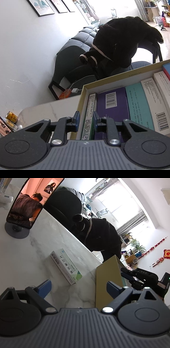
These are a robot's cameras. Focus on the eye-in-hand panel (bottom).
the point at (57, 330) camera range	0.04 meters
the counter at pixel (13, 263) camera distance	0.18 meters
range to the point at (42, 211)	0.38 meters
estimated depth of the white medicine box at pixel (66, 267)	0.28 meters
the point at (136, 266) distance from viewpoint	3.09 meters
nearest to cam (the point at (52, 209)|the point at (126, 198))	the point at (52, 209)
